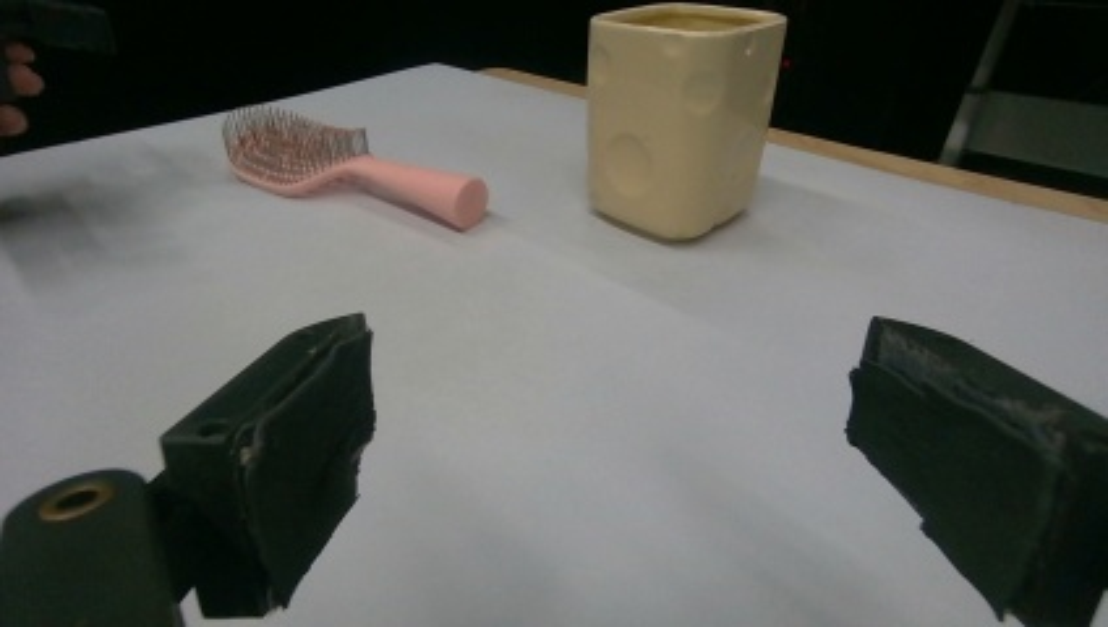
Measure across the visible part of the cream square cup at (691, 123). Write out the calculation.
Real span ≈ 9.9 cm
Edges: (585, 112), (767, 131)
Span in the image = √((767 - 585)² + (131 - 112)²) = 183 px
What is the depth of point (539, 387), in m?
0.228
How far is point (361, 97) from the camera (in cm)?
57.6
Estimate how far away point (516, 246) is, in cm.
32.0
